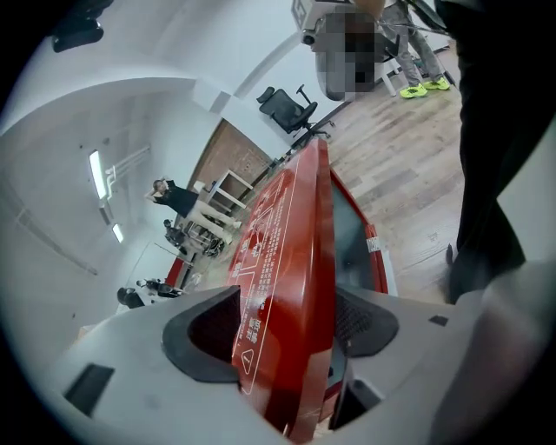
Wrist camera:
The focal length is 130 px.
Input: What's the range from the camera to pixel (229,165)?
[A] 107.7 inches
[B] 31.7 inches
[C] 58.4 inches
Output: A
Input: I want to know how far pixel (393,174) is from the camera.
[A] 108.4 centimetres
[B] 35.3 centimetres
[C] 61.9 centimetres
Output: C
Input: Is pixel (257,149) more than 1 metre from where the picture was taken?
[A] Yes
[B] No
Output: A
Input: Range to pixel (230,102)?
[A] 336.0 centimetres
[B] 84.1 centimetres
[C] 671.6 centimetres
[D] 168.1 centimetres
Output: D
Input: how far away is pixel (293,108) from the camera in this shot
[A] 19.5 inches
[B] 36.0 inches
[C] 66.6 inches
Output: C
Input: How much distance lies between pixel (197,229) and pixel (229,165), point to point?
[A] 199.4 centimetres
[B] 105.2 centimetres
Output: A
